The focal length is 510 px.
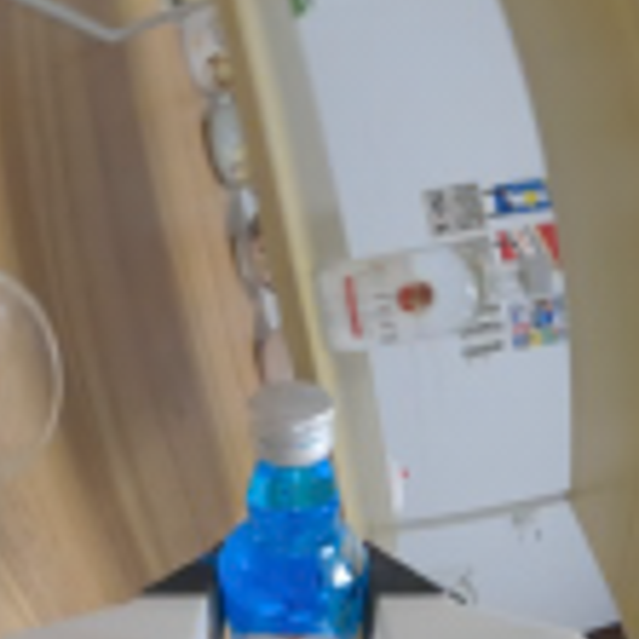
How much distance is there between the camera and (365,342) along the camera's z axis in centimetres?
20.5

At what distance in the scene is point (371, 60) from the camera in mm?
1849

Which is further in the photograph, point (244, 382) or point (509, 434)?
point (509, 434)

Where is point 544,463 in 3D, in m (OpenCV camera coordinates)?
(1.050, 0.668, 2.108)

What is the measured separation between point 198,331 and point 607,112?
1.276ft

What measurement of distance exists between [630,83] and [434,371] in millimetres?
1974

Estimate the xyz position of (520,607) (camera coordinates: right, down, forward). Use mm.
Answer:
(1151, 1602, 2305)

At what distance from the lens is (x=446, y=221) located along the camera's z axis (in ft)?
6.403

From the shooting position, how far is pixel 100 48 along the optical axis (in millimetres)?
347

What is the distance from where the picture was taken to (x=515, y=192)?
188.9cm

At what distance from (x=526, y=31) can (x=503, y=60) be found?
1.840 meters

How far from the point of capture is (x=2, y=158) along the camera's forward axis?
231 mm

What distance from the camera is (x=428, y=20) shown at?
1777 millimetres

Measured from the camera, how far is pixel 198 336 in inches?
18.45

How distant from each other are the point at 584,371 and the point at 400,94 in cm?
180.4

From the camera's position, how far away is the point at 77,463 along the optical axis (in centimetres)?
26.4

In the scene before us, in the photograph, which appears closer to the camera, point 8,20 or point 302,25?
point 8,20

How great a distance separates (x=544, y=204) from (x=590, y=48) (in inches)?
74.23

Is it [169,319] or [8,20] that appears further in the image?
[169,319]

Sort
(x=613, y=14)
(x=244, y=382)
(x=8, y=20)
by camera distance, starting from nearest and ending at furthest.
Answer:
(x=613, y=14) < (x=8, y=20) < (x=244, y=382)

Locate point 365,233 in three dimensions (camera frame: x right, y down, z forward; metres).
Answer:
(0.189, -0.347, 2.006)

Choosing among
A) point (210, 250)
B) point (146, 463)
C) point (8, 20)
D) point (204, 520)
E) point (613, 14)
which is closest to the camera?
point (613, 14)

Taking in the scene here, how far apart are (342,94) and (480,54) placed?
61.0cm
